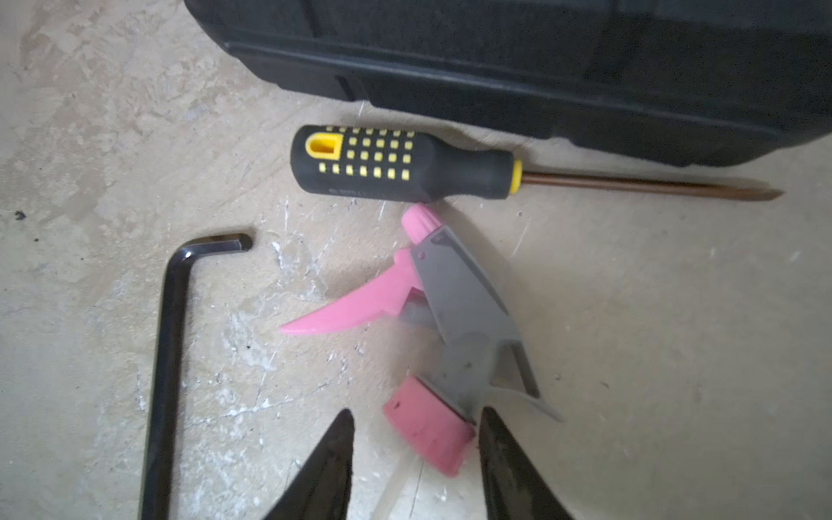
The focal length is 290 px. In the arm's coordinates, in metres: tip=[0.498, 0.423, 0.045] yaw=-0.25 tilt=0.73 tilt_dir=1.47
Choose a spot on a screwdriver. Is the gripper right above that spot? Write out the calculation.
Screwdriver: pixel (406, 164)
Going straight down, the gripper lands at: (416, 426)
Error right in the picture ≈ -0.004 m
Error up in the picture ≈ 0.088 m
Picture right, in the arm's axes = (cos(yaw), sin(yaw)) = (cos(-0.25), sin(-0.25)) = (0.969, -0.247)
Picture up, in the arm's axes = (-sin(yaw), cos(yaw)) = (0.247, 0.969)
Move = error right × picture right + error up × picture up = -0.004 × (0.969, -0.247) + 0.088 × (0.247, 0.969) = (0.018, 0.086) m
Goal = tip + move = (0.498, 0.423) + (0.018, 0.086) = (0.516, 0.509) m
Length of the move = √(0.018² + 0.086²) = 0.088 m
Lined up (within 0.02 m)? 0.088 ≥ 0.02, so no
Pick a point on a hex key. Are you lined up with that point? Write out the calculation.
Hex key: pixel (166, 360)
Going straight down, the gripper lands at: (416, 426)
Error right in the picture ≈ -0.120 m
Error up in the picture ≈ 0.016 m
Picture right, in the arm's axes = (cos(yaw), sin(yaw)) = (cos(-0.25), sin(-0.25)) = (0.969, -0.247)
Picture up, in the arm's axes = (-sin(yaw), cos(yaw)) = (0.247, 0.969)
Move = error right × picture right + error up × picture up = -0.120 × (0.969, -0.247) + 0.016 × (0.247, 0.969) = (-0.112, 0.045) m
Goal = tip + move = (0.498, 0.423) + (-0.112, 0.045) = (0.386, 0.468) m
Length of the move = √((-0.112)² + 0.045²) = 0.121 m
Lined up (within 0.02 m)? 0.121 ≥ 0.02, so no
